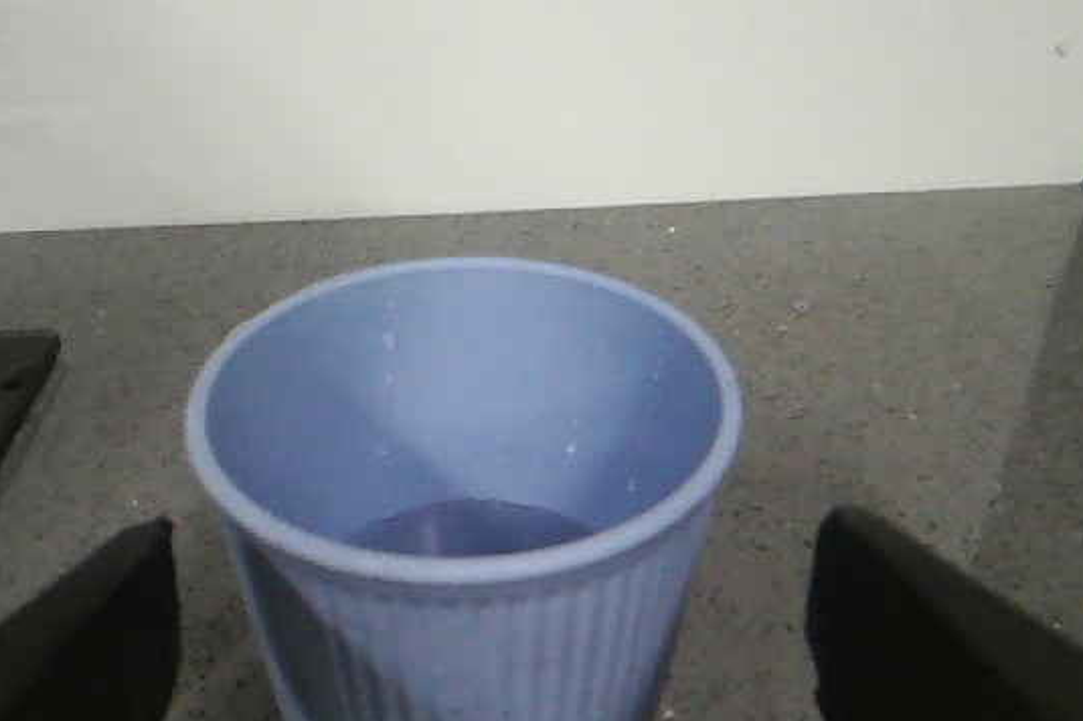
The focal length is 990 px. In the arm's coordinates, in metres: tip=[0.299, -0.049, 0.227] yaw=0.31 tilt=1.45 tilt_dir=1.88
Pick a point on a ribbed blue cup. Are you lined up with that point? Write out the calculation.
Ribbed blue cup: at (468, 665)
Going straight down, the gripper lands at: (510, 594)
Gap right in the picture ≈ -0.006 m
Gap up in the picture ≈ 0.005 m (measured parallel to the ground, though from here the point appears below the landing spot)
Picture right, in the arm's axes = (cos(yaw), sin(yaw)) = (cos(0.31), sin(0.31)) = (0.952, 0.305)
Picture up, in the arm's axes = (-sin(yaw), cos(yaw)) = (-0.305, 0.952)
Move = gap right * picture right + gap up * picture up = -0.006 * (0.952, 0.305) + 0.005 * (-0.305, 0.952) = (-0.007, 0.003) m
Goal = tip + move = (0.299, -0.049) + (-0.007, 0.003) = (0.292, -0.046) m
Distance to move = sqrt((-0.007)^2 + 0.003^2) = 0.008 m
Lined up (within 0.02 m)? 0.008 < 0.02, so yes
